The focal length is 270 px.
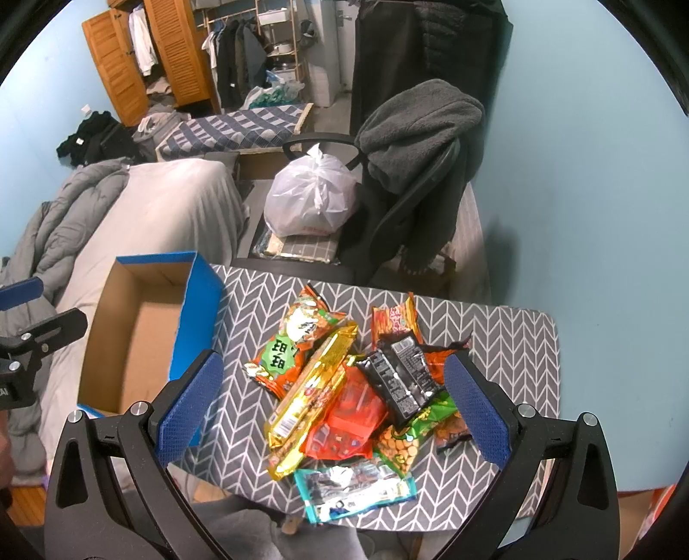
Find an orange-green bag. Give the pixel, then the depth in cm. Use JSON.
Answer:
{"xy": [293, 345], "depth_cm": 36.4}

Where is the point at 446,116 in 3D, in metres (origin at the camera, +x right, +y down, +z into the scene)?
(0.196, -0.282, 0.367)

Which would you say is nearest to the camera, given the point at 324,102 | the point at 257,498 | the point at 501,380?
the point at 257,498

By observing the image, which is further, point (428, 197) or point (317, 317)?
point (428, 197)

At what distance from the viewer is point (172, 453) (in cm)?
6.1

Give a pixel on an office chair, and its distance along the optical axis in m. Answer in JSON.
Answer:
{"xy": [413, 202], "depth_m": 0.433}

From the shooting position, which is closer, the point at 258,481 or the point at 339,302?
the point at 258,481

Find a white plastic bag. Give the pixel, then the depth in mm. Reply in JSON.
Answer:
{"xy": [310, 203], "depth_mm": 686}

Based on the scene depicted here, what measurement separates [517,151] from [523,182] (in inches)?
4.09

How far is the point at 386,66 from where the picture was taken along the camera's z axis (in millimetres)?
684

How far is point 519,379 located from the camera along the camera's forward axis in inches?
13.66

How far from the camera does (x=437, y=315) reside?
1.376ft

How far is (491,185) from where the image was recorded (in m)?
0.76

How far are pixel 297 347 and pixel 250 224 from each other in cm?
127.4

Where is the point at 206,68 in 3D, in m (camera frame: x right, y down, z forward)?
(-1.044, -1.723, 1.477)

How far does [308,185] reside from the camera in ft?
2.25

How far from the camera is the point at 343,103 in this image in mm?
2252

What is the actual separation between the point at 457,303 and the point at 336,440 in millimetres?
299

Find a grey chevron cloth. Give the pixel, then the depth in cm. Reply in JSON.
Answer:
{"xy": [508, 345], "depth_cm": 37.9}

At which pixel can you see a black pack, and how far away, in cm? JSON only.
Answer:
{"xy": [401, 375], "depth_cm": 30.6}

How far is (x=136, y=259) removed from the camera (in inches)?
15.72

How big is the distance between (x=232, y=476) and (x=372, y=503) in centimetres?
21.3

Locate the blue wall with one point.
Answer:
[581,172]
